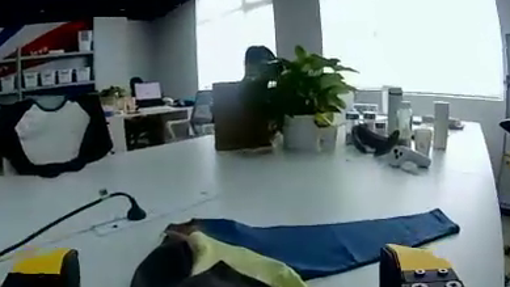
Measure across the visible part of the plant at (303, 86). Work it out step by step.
Physical size ~ 34.0 cm
Opposite edges: (252, 91), (346, 83)
Size in the image = sqrt((346 - 252)**2 + (91 - 83)**2) = 94 px
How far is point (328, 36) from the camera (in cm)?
253.5
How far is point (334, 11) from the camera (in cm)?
241.9
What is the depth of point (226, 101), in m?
1.004
